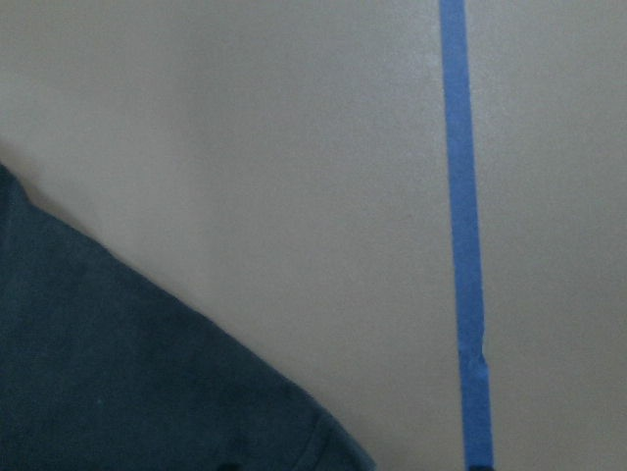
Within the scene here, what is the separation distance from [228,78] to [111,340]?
124mm

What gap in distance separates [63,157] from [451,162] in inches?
6.79

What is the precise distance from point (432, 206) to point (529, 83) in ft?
0.206

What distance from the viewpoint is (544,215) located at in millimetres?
172

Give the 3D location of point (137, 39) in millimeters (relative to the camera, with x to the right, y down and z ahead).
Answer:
(-83, -91, 212)

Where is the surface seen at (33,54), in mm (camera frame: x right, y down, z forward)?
(-137, -87, 220)

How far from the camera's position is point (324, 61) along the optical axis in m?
0.196

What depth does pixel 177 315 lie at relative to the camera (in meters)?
0.186

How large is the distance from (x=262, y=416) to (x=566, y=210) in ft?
0.458

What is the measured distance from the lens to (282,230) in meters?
0.187

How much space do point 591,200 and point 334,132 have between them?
102mm

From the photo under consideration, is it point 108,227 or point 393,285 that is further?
point 108,227

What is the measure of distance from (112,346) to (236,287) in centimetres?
5.8

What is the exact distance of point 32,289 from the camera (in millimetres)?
197

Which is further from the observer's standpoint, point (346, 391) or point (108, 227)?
point (108, 227)

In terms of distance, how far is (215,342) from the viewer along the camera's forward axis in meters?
0.182

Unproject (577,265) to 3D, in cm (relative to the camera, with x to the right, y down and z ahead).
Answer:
(9.7, 1.2, 16.7)

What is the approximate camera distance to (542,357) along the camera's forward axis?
0.538ft

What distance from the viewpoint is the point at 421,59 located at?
0.189 metres

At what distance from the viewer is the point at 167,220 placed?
0.196 metres
